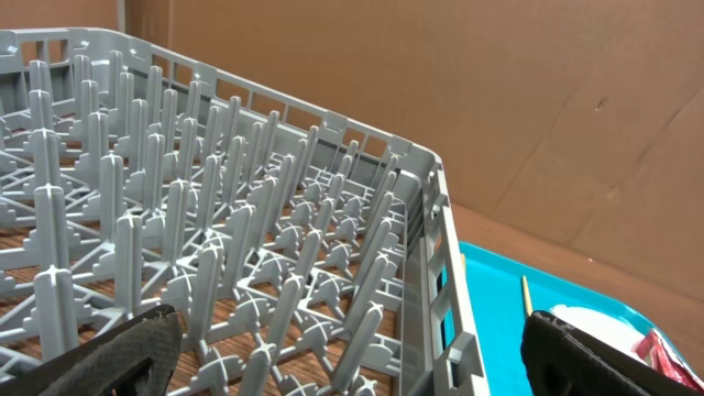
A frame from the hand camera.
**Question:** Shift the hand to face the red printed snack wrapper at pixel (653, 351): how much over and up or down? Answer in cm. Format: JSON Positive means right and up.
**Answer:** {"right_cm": 32, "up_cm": -24}

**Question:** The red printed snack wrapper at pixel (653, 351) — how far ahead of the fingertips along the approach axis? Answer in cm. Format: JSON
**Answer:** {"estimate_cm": 20}

